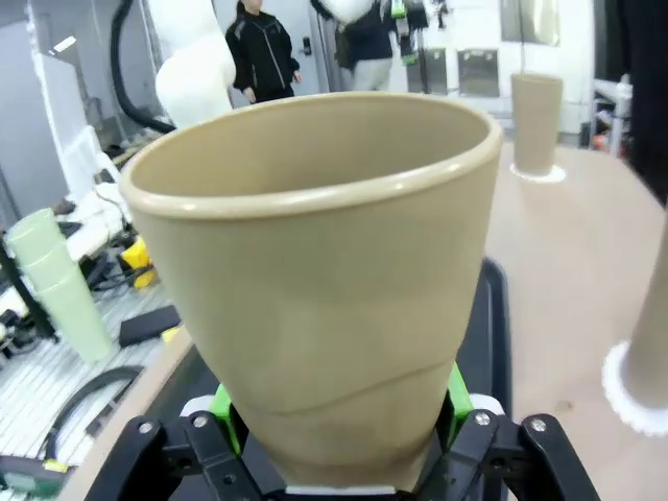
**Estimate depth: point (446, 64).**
The depth is 324 cm.

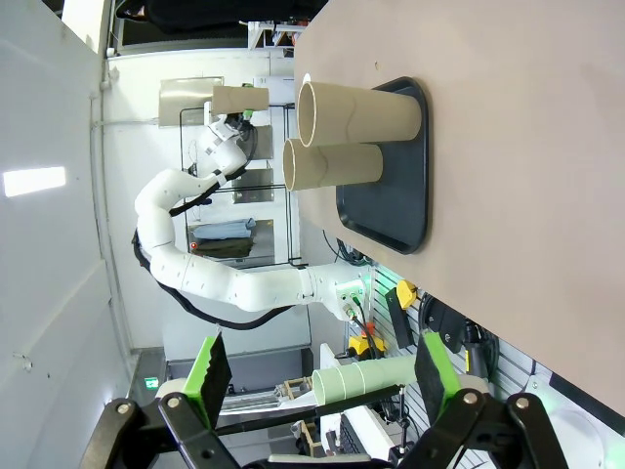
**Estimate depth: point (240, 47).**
The depth is 401 cm.

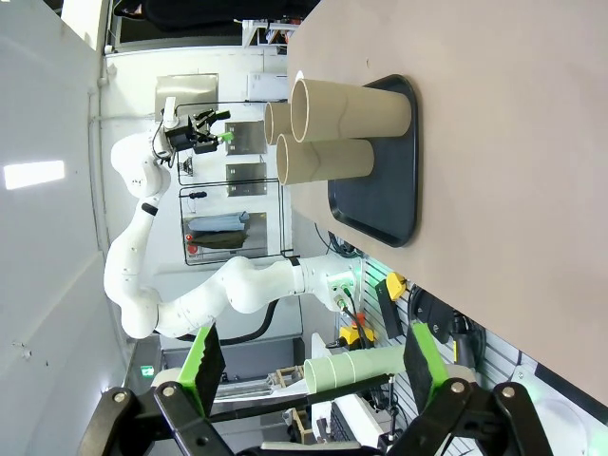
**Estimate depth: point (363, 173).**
The depth is 59 cm.

